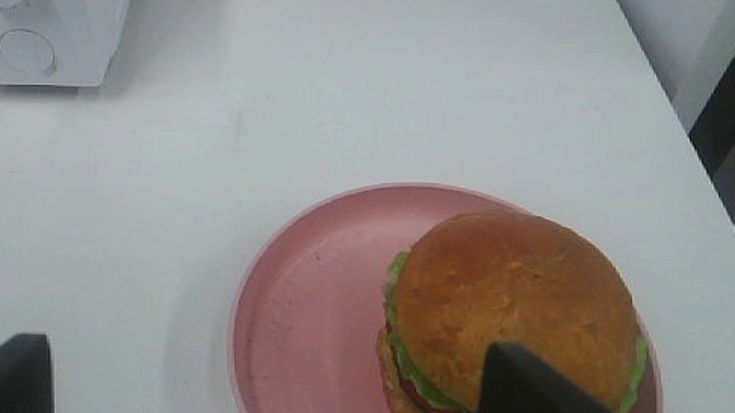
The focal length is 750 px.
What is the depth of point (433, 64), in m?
0.566
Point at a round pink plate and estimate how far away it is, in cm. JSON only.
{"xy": [301, 342], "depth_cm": 39.4}
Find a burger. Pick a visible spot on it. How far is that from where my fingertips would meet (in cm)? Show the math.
Where the fingertips would meet: pixel (274, 392), depth ≈ 12.0 cm
Burger: pixel (514, 315), depth ≈ 28.2 cm
Ahead = object depth - fingertip depth = 28.2 - 12.0 = 16.2 cm
Right of the fingertips ≈ 9.0 cm
Down from the fingertips ≈ 1.3 cm
Distance = √(ahead² + right² + down²) = √(16.2² + 9.0² + 1.3²) = 18.6 cm
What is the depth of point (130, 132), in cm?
51.5
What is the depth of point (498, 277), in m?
0.290
